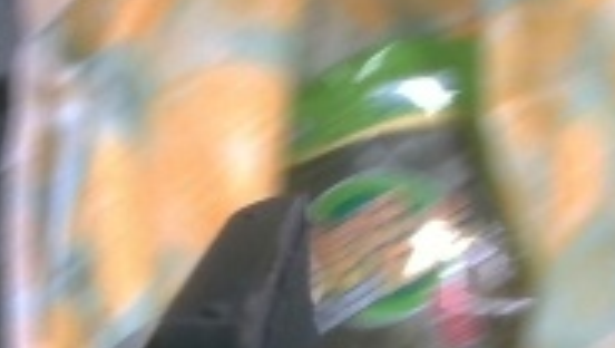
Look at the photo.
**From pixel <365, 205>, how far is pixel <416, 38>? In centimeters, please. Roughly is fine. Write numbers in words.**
seven centimetres

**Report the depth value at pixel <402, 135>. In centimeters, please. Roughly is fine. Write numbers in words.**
twenty-five centimetres

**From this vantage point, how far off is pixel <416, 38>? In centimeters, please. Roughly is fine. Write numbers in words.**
twenty-six centimetres

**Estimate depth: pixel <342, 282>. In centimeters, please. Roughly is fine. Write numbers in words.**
twenty-two centimetres

